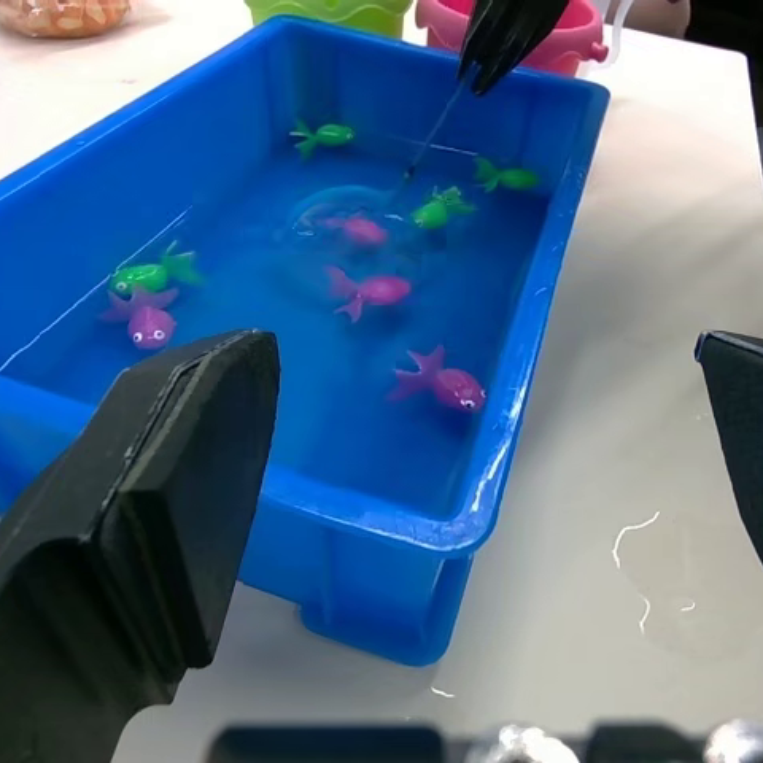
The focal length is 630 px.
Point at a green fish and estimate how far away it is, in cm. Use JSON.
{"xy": [515, 178], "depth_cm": 37.5}
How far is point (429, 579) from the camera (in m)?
0.163
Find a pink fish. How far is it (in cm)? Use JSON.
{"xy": [455, 388], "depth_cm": 24.8}
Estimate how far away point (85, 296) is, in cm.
25.5
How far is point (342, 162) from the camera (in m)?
0.375
